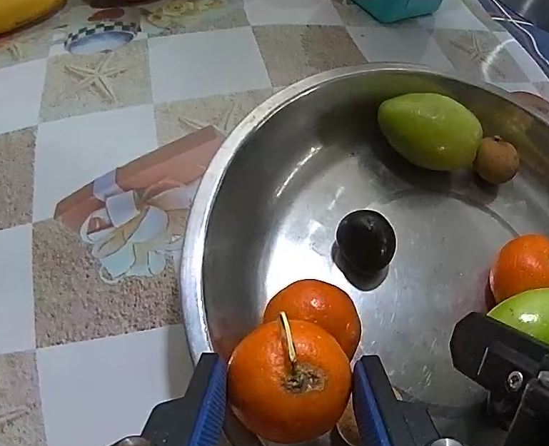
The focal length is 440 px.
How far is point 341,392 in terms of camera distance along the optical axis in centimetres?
11.1

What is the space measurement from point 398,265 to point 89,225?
0.144 metres

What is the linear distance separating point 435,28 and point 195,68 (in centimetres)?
18.8

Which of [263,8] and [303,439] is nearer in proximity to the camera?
[303,439]

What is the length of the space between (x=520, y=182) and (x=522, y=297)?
0.123 m

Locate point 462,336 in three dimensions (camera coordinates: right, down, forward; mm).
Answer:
(58, 34, 122)

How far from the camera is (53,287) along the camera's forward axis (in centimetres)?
17.6

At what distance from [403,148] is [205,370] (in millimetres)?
154

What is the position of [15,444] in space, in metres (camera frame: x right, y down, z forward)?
(-0.108, 0.089, 0.140)

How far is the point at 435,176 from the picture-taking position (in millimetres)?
224

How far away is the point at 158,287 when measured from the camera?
0.593ft

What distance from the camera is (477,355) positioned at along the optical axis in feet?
0.366

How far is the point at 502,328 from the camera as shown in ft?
0.361

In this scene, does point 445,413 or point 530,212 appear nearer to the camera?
point 445,413

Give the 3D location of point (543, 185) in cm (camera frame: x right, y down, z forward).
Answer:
(15.6, -2.4, 22.0)

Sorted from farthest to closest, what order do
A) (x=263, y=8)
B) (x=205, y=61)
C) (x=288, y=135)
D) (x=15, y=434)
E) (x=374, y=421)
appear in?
(x=263, y=8)
(x=205, y=61)
(x=288, y=135)
(x=15, y=434)
(x=374, y=421)

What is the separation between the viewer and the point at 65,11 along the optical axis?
278 mm

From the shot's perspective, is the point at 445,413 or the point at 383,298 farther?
the point at 383,298

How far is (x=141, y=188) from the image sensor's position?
0.667 ft

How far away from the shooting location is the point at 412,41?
0.287m

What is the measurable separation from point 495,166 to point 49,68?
26.9cm

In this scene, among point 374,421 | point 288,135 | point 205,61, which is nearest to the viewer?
point 374,421

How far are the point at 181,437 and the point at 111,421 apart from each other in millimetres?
94
